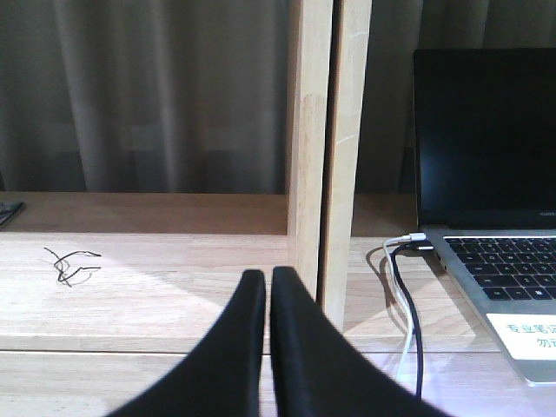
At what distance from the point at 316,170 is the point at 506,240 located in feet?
0.978

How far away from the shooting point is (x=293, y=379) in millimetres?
70

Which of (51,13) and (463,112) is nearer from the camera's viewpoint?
(463,112)

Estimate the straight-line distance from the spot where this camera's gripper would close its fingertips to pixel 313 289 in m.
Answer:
0.220

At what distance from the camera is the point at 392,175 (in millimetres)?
686

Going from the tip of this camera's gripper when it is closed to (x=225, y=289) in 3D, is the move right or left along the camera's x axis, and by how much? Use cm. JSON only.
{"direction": "left", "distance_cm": 3.9}

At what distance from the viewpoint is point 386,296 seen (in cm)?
41.4

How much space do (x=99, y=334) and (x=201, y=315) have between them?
80 millimetres

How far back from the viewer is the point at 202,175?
0.697 m

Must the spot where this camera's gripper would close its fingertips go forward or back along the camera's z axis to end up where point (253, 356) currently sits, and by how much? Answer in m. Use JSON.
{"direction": "back", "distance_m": 0.050}

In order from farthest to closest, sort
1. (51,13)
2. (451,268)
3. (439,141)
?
1. (51,13)
2. (439,141)
3. (451,268)

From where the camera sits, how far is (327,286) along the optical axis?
332 millimetres

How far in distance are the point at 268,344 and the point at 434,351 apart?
34.4 cm

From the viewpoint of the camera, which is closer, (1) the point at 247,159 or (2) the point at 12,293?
(2) the point at 12,293

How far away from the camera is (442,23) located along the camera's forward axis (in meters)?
0.614

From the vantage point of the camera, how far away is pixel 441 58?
52.4cm

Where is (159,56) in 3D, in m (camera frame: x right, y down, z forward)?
(-0.157, -0.194, 0.626)

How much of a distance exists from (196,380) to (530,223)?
551 millimetres

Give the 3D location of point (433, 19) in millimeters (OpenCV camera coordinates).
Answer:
(234, -243, 613)

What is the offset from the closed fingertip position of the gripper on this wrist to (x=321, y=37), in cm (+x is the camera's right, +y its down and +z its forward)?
(3.3, -12.6, 14.9)

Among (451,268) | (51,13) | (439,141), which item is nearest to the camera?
(451,268)

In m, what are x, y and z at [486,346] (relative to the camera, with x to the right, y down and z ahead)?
(0.183, 0.129, 0.363)

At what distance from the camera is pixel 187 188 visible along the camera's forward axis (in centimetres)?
69.8

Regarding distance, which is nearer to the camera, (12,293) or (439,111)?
(12,293)

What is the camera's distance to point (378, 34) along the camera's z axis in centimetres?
61.2

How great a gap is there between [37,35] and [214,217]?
0.373 m
